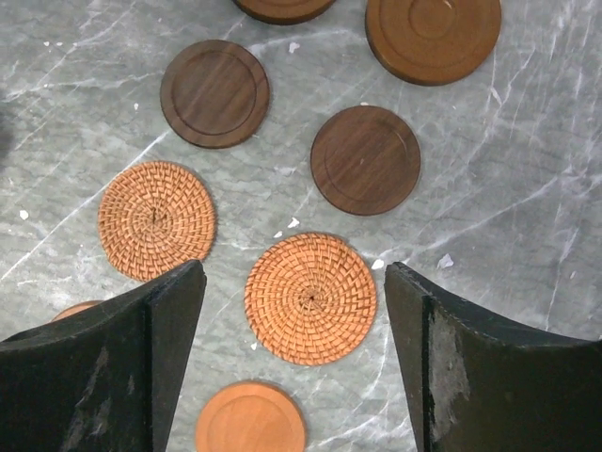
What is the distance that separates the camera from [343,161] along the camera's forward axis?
302mm

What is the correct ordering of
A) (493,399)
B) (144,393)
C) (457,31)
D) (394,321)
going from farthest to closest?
(457,31) > (394,321) > (144,393) > (493,399)

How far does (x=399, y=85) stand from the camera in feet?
1.011

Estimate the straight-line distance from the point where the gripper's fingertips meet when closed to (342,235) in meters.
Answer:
0.161

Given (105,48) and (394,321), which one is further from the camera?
(105,48)

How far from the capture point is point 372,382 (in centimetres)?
30.6

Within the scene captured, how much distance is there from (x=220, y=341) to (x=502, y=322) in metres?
0.262

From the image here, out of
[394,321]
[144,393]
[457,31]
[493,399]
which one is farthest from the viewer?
[457,31]

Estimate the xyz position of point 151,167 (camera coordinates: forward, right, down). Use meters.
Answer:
(0.304, -0.129, -0.046)

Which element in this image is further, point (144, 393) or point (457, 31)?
point (457, 31)

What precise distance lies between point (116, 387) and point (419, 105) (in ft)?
0.971

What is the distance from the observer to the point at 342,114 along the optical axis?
303 mm

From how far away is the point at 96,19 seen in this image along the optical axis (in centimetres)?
31.0

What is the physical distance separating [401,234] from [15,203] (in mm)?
325

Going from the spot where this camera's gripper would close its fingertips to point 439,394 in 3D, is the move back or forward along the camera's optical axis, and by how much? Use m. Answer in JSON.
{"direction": "back", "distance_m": 0.061}

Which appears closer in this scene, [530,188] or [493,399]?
[493,399]

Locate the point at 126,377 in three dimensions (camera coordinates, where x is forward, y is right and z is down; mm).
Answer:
(87, -43, 36)

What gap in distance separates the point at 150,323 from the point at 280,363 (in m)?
0.226

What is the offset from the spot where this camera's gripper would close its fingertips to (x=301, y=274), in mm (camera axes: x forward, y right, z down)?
(153, -2, 25)

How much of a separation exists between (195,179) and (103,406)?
24.3 cm

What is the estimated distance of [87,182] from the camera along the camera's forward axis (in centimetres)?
30.8

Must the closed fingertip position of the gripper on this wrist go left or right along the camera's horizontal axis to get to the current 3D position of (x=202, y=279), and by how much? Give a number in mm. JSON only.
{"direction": "left", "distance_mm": 40}

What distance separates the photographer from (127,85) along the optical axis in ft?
1.013

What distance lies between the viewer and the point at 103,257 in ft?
1.009

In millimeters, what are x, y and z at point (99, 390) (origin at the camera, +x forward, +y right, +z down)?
(76, -43, 34)

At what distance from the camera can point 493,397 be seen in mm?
63

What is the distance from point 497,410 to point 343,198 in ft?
0.803
